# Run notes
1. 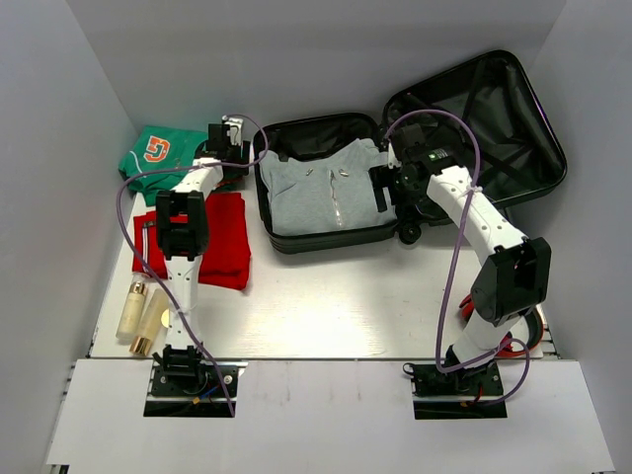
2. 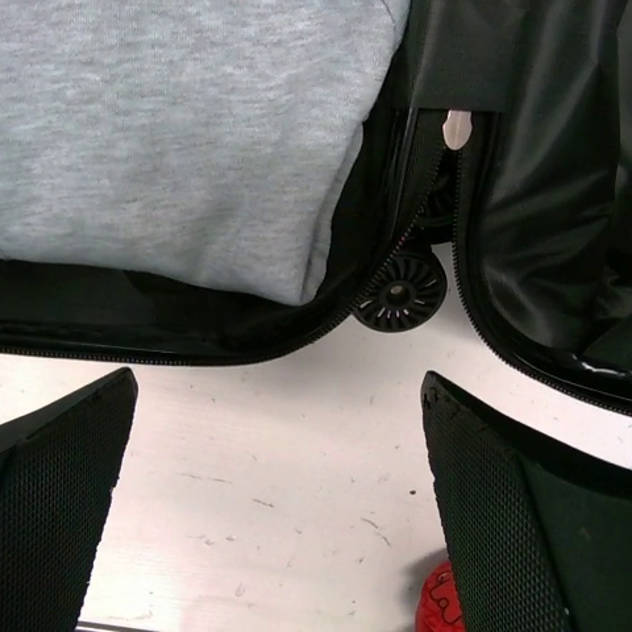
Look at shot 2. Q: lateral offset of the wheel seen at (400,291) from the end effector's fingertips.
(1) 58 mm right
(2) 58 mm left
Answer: 1
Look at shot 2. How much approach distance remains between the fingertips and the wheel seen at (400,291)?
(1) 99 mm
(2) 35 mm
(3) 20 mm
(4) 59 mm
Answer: 1
